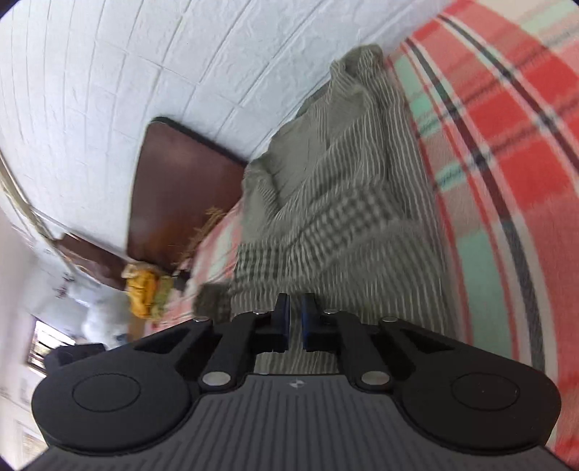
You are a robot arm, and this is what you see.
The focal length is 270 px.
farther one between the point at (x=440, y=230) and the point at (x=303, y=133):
point at (x=303, y=133)
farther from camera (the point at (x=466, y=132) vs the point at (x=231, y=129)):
point at (x=231, y=129)
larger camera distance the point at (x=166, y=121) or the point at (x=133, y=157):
point at (x=133, y=157)
